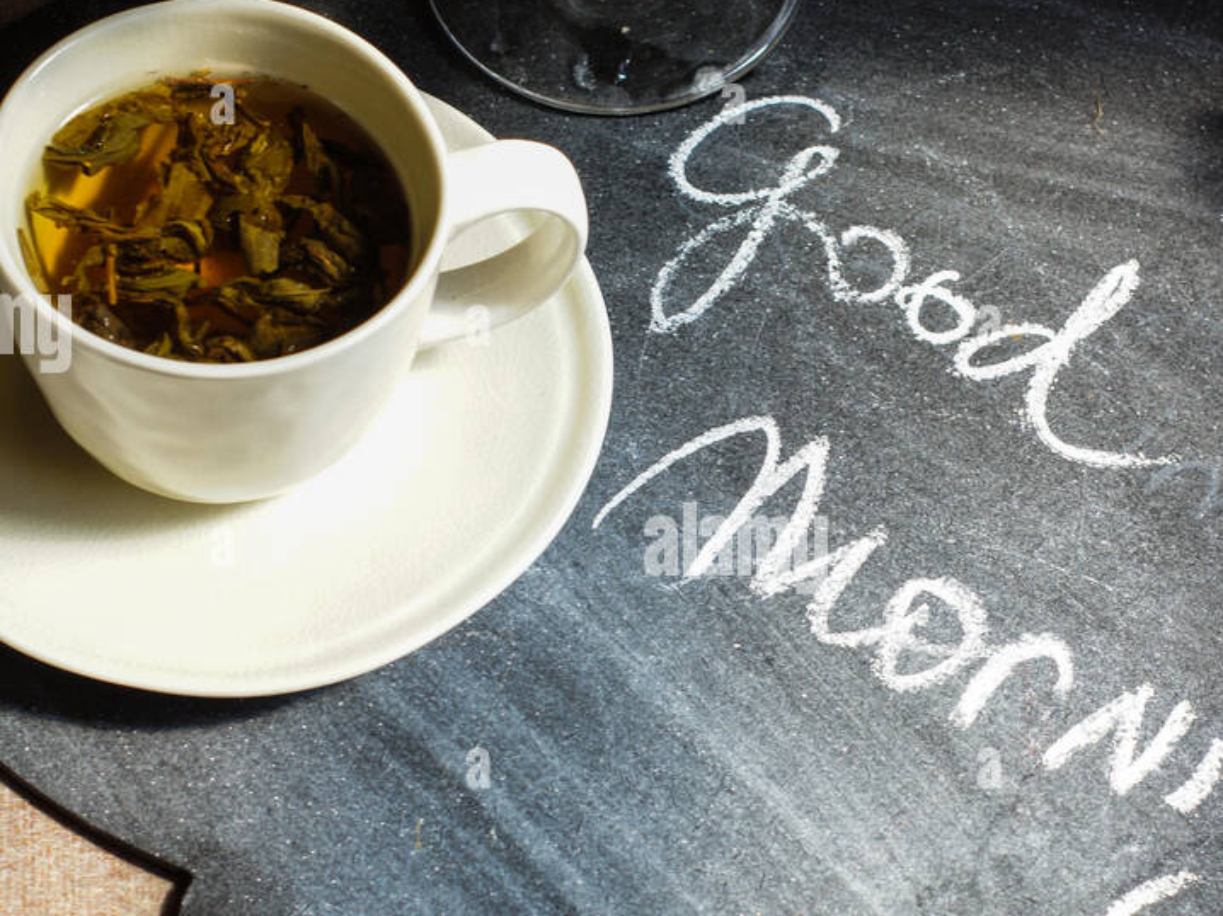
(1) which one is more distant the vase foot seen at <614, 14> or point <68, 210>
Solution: That would be the vase foot seen at <614, 14>.
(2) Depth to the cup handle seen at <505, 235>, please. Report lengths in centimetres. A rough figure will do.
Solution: 49 cm, roughly.
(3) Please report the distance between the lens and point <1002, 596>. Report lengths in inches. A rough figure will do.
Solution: Its depth is about 20 in.
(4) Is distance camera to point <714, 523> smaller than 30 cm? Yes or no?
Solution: No
